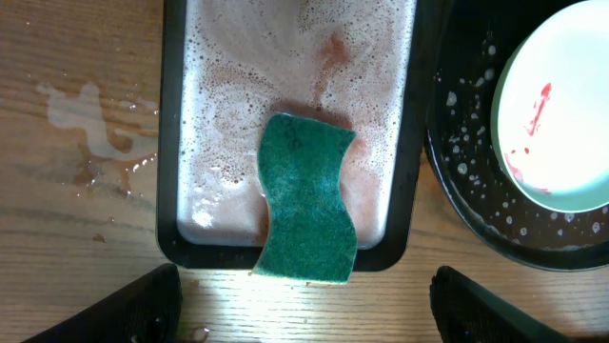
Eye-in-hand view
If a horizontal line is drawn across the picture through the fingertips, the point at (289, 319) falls below it.
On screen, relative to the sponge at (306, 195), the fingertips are lower.
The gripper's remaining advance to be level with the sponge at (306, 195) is 0.13 m.
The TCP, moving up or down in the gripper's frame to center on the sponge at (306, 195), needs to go 0.04 m down.
